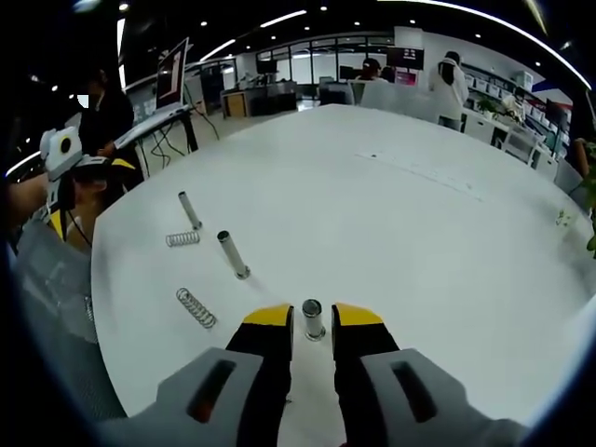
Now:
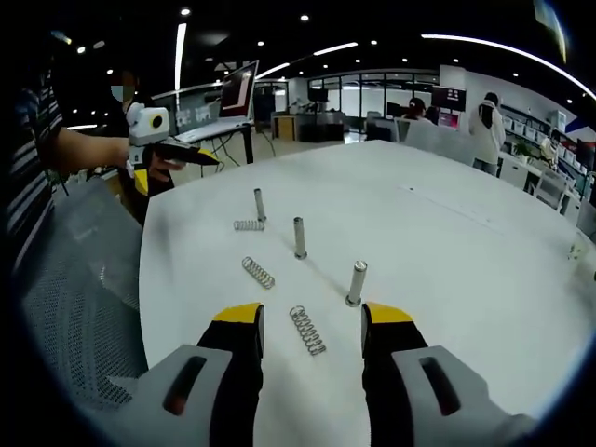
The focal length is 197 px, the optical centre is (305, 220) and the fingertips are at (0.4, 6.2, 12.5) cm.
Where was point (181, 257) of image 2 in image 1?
[120, 293]
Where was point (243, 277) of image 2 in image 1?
[182, 314]
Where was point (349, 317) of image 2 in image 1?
[311, 349]
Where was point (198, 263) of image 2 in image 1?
[137, 299]
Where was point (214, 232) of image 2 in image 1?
[148, 253]
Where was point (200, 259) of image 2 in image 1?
[138, 293]
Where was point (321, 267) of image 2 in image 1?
[269, 286]
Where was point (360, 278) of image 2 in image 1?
[315, 321]
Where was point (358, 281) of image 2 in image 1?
[313, 324]
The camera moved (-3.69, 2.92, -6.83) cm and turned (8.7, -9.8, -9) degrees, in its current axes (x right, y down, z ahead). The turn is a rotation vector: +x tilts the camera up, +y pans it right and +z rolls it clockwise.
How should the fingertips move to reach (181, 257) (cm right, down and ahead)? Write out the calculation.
In image 1: (120, 293)
Lens distortion: too large to triangulate
Estimated depth ≈ 26.0 cm
Right of the camera ≈ -19.5 cm
Down from the camera ≈ 5.7 cm
Offset = (right, down, depth) - fingertips = (-19.5, 5.7, 26.0) - (0.4, 6.2, 12.5) = (-19.9, -0.5, 13.5) cm
Between the fingers? no
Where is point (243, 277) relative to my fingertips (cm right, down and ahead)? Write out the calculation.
In image 1: (182, 314)
Lens distortion: too large to triangulate
Estimated depth ≈ 23.0 cm
Right of the camera ≈ -7.8 cm
Down from the camera ≈ 7.1 cm
Offset = (right, down, depth) - fingertips = (-7.8, 7.1, 23.0) - (0.4, 6.2, 12.5) = (-8.2, 0.9, 10.5) cm
Between the fingers? no
